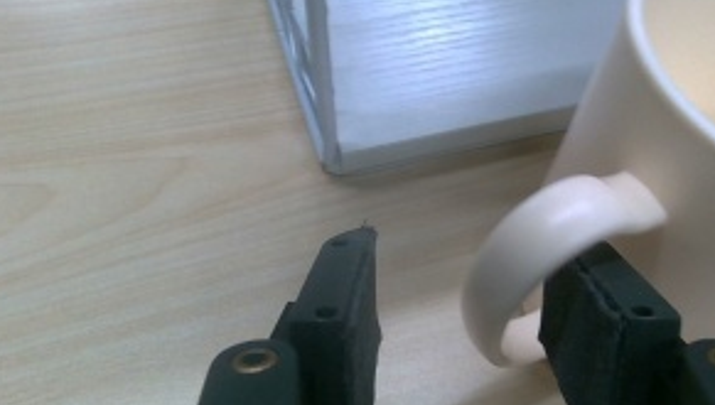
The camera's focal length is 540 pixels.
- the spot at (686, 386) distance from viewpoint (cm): 6.1
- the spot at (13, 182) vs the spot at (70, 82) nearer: spot at (13, 182)
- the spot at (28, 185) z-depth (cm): 18.6
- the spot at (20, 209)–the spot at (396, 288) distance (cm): 12.3
